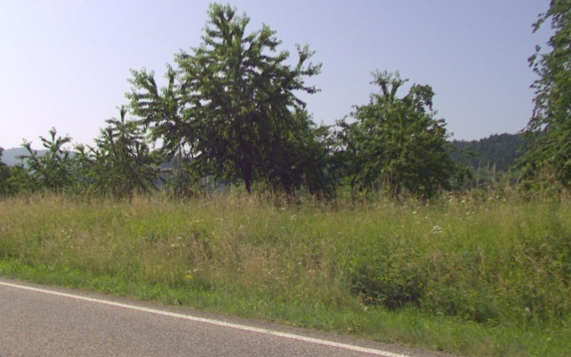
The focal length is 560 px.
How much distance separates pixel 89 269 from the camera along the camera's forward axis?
10.0m

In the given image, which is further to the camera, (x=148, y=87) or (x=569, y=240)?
(x=148, y=87)

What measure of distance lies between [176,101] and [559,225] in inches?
537

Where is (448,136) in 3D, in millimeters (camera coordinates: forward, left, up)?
(17946, -4813, 1223)

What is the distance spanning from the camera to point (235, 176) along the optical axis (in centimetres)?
2295

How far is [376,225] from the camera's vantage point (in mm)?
10421

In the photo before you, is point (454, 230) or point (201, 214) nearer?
point (454, 230)

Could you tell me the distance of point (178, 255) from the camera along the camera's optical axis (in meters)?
10.4

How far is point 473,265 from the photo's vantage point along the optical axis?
8511 mm

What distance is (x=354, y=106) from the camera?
20.1 meters

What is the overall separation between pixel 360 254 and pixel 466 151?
17825 millimetres

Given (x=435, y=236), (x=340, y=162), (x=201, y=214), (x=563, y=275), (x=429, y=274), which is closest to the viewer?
(x=563, y=275)

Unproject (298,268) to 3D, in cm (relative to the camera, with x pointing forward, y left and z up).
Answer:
(834, -16, -130)

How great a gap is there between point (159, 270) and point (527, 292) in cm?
548

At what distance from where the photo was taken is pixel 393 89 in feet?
63.7

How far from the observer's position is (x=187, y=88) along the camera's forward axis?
18.9 meters

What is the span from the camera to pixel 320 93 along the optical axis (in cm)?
2092

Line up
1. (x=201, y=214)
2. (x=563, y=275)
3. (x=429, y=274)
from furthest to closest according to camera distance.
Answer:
(x=201, y=214)
(x=429, y=274)
(x=563, y=275)

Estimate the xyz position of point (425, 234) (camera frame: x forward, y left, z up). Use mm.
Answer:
(9785, -2272, -905)

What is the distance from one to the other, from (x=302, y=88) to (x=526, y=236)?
520 inches

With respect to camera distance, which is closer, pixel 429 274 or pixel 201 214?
pixel 429 274

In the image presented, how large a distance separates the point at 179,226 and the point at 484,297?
694 centimetres

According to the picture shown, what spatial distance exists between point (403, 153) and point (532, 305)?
1095cm
